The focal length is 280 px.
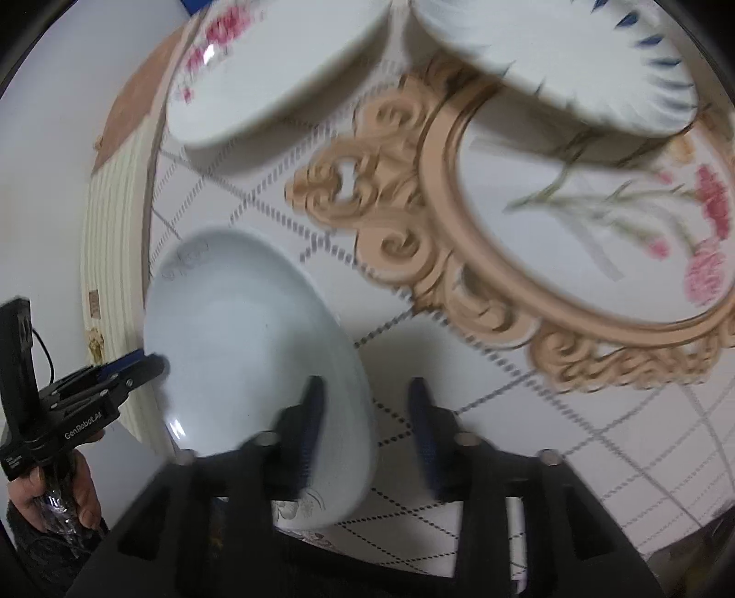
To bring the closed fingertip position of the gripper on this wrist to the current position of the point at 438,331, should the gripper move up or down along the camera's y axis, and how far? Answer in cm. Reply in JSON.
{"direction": "up", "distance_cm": 2.8}

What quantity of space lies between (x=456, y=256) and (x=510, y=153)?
0.058 meters

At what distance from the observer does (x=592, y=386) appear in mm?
103

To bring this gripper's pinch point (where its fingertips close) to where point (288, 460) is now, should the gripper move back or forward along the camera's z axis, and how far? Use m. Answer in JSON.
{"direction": "back", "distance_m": 0.058}

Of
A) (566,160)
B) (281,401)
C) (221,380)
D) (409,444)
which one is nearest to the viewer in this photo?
(566,160)

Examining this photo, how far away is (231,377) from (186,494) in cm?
14.9

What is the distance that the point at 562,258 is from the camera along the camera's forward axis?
0.338 feet

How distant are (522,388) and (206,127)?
0.254 meters

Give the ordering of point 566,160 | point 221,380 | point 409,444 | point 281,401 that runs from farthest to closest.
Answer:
point 221,380
point 281,401
point 409,444
point 566,160

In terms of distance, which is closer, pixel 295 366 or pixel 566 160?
pixel 566 160

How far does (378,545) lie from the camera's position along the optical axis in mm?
166

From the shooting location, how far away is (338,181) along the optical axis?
5.41 inches

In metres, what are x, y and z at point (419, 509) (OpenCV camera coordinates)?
(0.036, 0.126, 0.148)

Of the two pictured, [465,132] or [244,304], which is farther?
[244,304]

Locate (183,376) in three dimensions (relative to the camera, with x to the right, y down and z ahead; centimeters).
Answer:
(-14.6, 5.1, 19.2)

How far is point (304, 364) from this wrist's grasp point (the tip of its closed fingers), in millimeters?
45

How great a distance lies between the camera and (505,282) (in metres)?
0.115

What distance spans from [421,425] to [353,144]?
136mm

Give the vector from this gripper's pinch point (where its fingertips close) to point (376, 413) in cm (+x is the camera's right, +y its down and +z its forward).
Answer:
(0.6, 1.8, 1.9)

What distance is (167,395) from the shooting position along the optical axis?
0.191m

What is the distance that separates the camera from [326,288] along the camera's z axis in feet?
0.487

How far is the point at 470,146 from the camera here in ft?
0.362

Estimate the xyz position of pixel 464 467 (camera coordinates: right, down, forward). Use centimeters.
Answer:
(2.8, 4.3, 6.7)

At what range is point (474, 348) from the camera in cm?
12.4

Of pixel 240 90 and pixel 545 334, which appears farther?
pixel 240 90

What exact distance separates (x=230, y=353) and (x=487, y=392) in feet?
0.560

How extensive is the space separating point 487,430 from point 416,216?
0.112 meters
